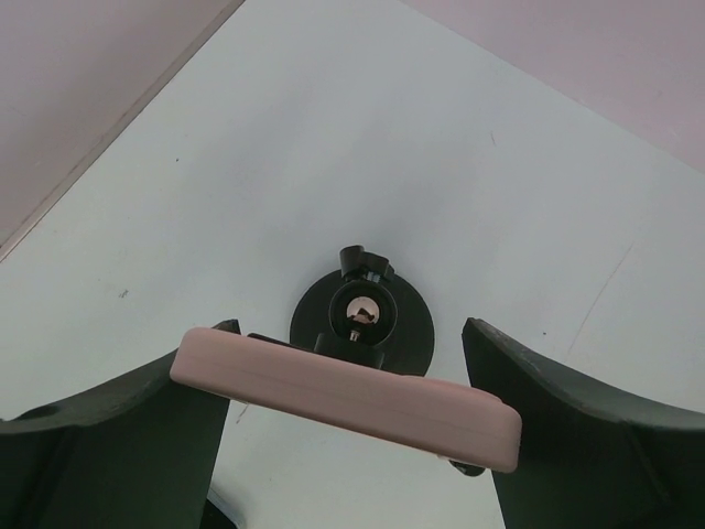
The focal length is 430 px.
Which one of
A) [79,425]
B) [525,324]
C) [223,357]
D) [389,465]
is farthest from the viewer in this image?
[525,324]

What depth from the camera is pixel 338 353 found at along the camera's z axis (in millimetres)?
325

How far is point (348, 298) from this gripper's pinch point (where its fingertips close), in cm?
18.4

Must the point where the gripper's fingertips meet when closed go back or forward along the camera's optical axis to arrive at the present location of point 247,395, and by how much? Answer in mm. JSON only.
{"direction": "back", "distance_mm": 64}

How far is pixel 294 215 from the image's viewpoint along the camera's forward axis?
1.219 feet

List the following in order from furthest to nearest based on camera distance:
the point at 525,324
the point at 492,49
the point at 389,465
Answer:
the point at 492,49
the point at 525,324
the point at 389,465

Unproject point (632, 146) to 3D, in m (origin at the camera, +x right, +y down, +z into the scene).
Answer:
(0.248, -0.109, 0.382)

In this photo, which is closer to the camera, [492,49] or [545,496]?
[545,496]

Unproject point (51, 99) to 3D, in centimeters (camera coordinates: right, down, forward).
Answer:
(-26.4, -14.5, 36.9)

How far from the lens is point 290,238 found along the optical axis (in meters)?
0.367

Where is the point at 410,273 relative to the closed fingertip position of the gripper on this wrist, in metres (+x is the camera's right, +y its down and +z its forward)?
(0.047, -0.013, 0.209)

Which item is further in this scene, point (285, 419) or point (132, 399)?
point (285, 419)

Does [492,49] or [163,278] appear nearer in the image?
[163,278]

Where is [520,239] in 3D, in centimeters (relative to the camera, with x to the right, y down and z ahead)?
(14.0, -2.4, 36.5)

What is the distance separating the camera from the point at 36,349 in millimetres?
344

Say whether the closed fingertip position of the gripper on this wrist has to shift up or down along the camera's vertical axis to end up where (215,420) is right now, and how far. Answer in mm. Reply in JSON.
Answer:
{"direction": "down", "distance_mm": 26}

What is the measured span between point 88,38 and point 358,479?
42.7cm

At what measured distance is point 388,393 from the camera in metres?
0.083

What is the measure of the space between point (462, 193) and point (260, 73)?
221 millimetres

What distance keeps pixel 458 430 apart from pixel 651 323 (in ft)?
1.137

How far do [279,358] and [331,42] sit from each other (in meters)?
0.402

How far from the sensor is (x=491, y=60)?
40.4 cm

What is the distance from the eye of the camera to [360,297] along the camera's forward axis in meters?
0.333

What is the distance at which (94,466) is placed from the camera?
6.8cm

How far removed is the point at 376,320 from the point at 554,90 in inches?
10.62

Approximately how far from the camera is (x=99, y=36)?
37.3 centimetres

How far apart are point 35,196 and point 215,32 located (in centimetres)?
23.5
